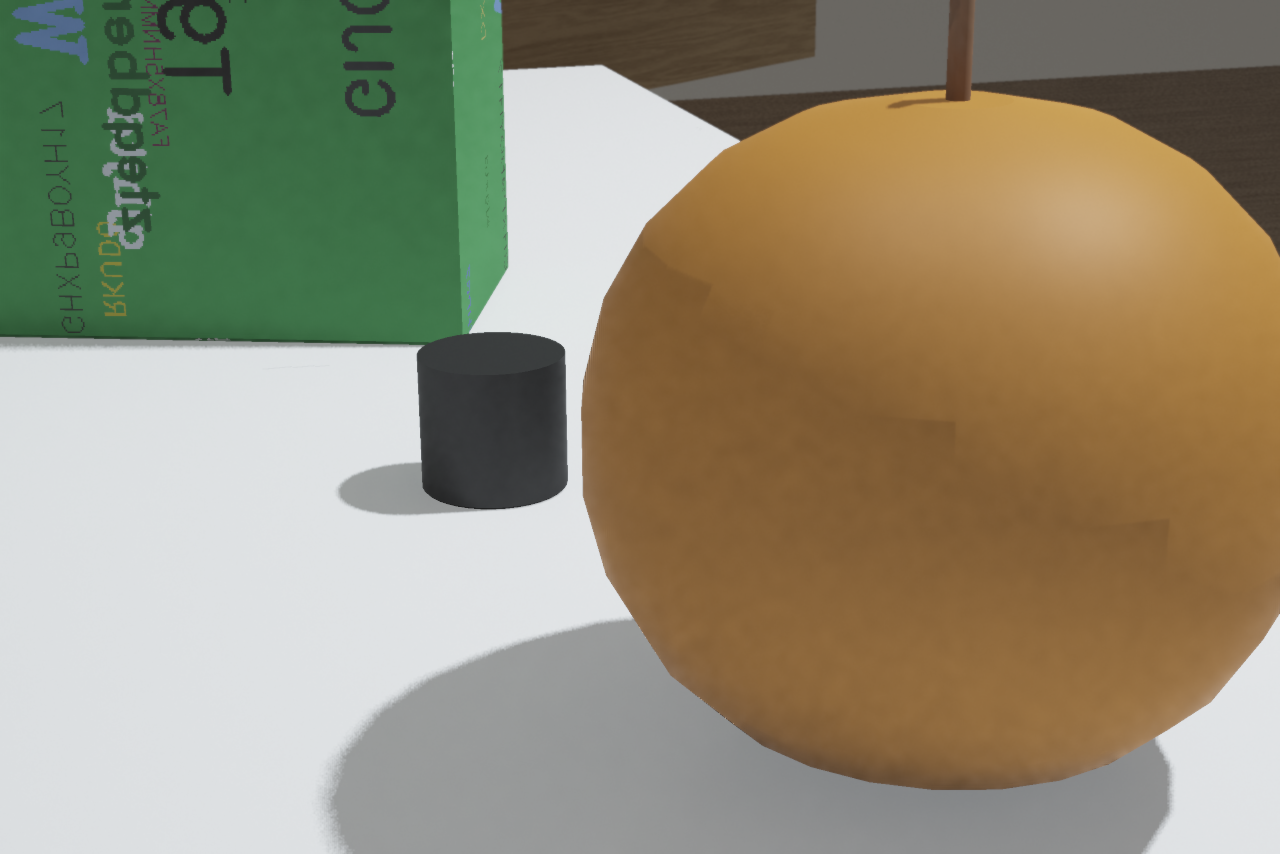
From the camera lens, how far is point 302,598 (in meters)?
0.260

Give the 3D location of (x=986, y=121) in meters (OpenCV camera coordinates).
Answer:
(0.034, -0.030, 0.193)

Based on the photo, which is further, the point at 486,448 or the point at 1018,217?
the point at 486,448

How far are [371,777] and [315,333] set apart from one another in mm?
167

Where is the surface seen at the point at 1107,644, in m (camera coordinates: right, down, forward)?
(0.042, 0.020, 0.180)

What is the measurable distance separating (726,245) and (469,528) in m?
0.105

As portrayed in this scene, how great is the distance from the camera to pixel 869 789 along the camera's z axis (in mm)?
212

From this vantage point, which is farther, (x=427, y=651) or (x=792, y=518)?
(x=427, y=651)

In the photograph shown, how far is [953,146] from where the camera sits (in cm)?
18.7

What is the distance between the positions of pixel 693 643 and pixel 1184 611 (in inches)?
1.82

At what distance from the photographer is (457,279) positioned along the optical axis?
14.32 inches

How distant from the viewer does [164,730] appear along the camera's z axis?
226 millimetres

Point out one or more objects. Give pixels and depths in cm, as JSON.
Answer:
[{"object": "cap", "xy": [493, 419], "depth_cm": 28.5}]

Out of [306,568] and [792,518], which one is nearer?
[792,518]

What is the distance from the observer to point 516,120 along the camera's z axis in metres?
0.587

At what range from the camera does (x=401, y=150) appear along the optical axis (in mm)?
357

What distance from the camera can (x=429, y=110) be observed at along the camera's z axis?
0.354 meters
